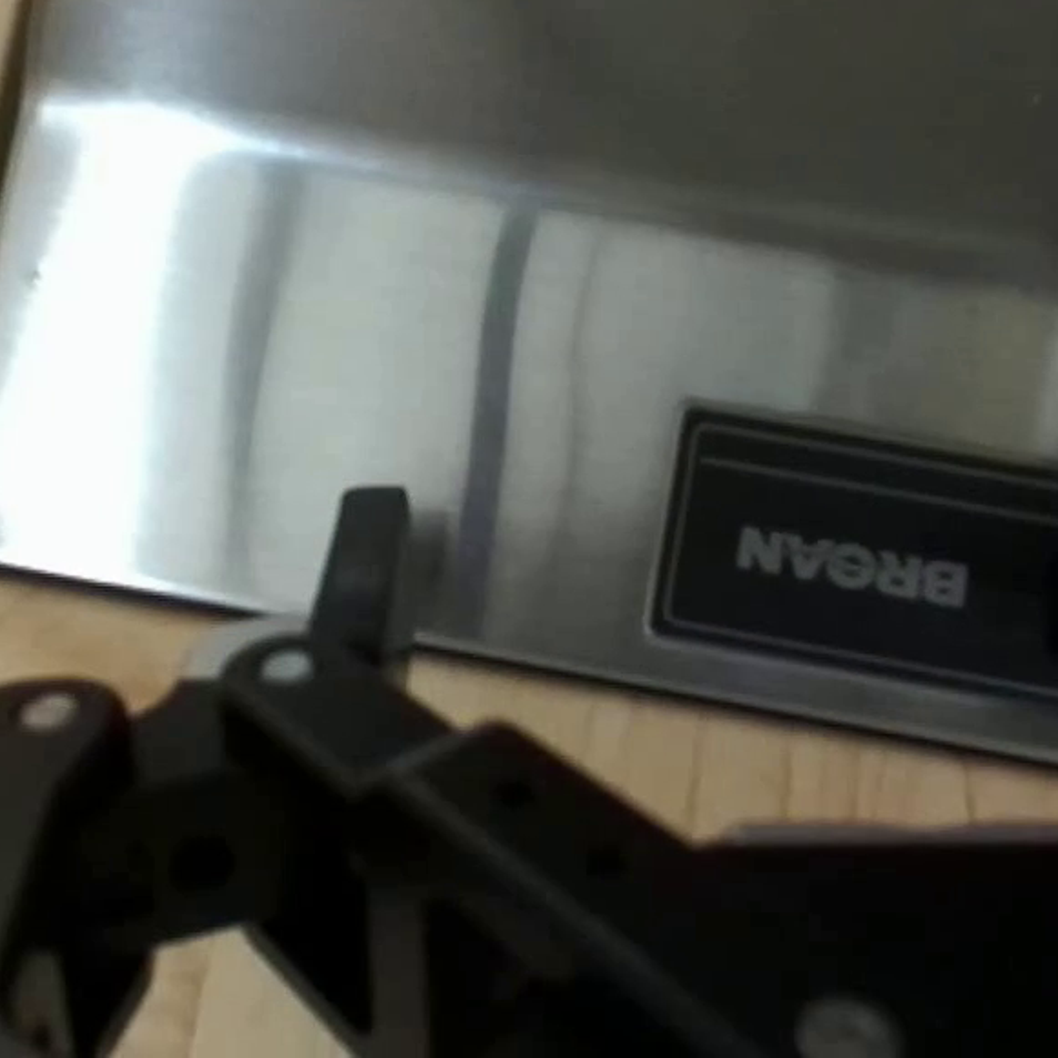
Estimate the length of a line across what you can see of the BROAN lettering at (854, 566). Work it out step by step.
Actual size ≈ 2.9 cm
Edges: (739, 545), (968, 587)
Size in pixels = √((968 - 739)² + (587 - 545)²) = 233 px
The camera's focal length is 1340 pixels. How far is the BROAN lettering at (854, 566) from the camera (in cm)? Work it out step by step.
Depth = focal length · actual size / size in pixels = 1340 · 2.9 / 233 = 16.7 cm
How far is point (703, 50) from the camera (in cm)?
17.7
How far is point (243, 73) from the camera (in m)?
0.179
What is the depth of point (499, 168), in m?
0.178
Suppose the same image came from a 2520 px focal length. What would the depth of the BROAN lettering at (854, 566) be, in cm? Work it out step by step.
Depth = focal length · actual size / size in pixels = 2520 · 2.9 / 233 = 31.4 cm
